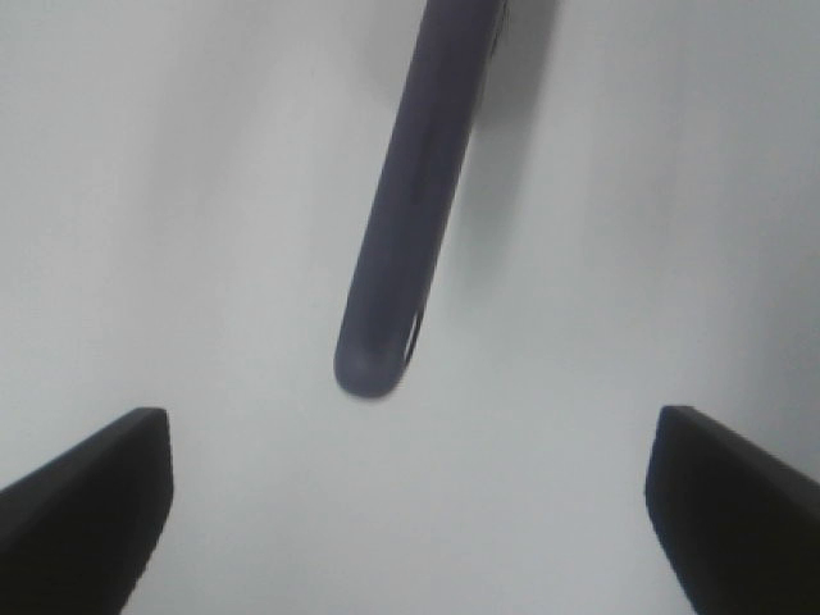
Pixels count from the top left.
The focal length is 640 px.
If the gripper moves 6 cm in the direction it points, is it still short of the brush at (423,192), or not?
Yes
